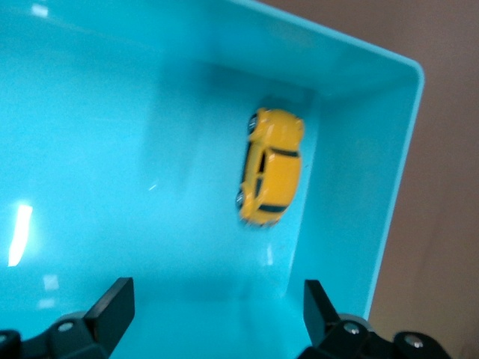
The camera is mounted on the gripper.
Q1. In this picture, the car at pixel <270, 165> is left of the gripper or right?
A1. Right!

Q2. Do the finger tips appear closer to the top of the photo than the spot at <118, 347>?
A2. Yes.

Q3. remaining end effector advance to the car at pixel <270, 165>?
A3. Approximately 9.2 centimetres.

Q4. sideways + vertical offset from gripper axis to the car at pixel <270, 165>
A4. Right 3.7 centimetres, up 6.2 centimetres.

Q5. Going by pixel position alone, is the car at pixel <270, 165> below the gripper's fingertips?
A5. No.

